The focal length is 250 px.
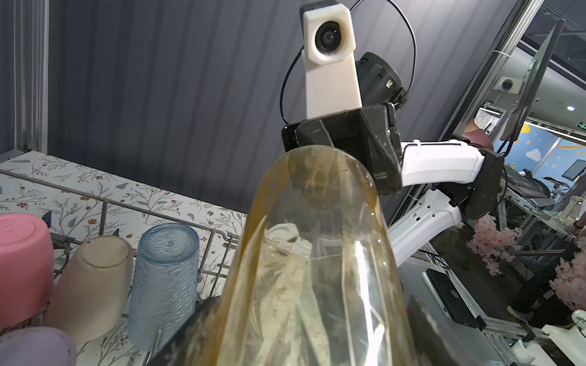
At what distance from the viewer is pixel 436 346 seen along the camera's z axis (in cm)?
6.7

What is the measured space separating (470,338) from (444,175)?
358mm

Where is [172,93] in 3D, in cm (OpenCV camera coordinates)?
(-29.3, -20.8, 62.6)

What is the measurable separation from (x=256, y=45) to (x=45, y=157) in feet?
1.810

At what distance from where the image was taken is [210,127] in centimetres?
66.5

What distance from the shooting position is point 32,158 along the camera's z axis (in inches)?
24.10

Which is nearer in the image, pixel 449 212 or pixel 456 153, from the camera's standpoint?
pixel 456 153

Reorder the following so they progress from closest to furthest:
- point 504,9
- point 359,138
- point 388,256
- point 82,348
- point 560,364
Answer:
1. point 388,256
2. point 359,138
3. point 82,348
4. point 504,9
5. point 560,364

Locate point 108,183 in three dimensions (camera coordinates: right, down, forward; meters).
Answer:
(-0.438, -0.002, 0.635)

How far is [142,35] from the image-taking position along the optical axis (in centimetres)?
57.0

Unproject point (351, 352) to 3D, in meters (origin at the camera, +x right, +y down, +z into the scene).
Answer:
(0.015, 0.038, 0.062)

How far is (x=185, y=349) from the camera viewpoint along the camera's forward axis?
0.068 meters

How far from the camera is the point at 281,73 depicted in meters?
0.611

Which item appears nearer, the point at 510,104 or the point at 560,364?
the point at 510,104

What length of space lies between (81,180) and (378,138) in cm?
70.1

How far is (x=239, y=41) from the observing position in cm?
57.7

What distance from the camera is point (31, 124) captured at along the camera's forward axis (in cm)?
63.5

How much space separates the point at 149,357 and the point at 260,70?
0.610 meters

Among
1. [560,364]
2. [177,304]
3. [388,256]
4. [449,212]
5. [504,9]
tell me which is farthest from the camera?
[560,364]

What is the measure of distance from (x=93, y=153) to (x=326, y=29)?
750 mm

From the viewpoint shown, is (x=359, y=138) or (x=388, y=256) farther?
(x=359, y=138)

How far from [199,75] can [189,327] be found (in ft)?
2.083

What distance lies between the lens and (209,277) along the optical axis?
52.1 cm
